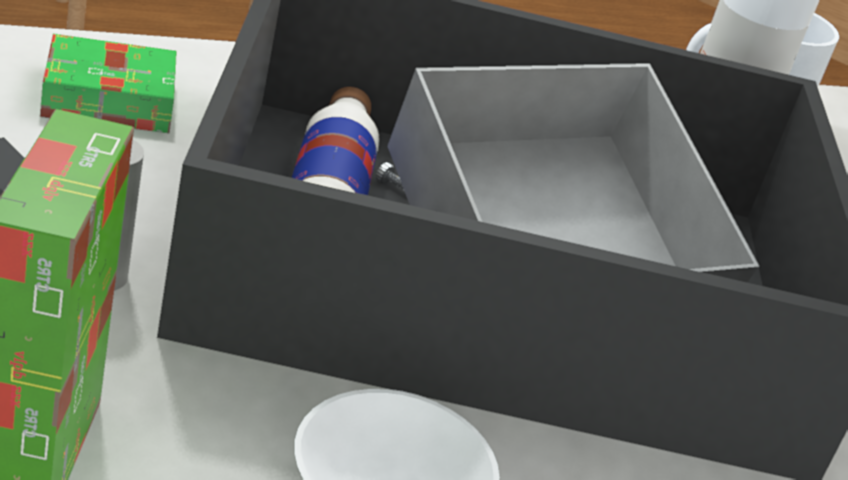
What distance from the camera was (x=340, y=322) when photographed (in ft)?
2.643

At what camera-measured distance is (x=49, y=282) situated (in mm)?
601

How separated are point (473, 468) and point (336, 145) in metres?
0.267

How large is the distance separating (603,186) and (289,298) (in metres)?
0.286

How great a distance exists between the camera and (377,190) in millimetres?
999

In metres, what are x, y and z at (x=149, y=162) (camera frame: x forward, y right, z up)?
(0.970, -0.187, 0.053)

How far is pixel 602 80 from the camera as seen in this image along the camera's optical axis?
0.972 m

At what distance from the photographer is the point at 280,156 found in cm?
100.8

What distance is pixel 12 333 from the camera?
0.618 metres

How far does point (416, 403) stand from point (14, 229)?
0.892 ft

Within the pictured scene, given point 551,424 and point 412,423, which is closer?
point 412,423

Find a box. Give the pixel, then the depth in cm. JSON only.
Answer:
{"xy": [110, 82], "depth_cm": 98.8}

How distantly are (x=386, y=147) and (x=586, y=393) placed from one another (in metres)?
0.304

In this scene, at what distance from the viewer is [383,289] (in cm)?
79.1

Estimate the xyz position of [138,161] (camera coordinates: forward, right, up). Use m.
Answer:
(0.804, -0.161, 0.044)

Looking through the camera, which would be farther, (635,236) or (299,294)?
(635,236)

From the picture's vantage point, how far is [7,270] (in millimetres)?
600
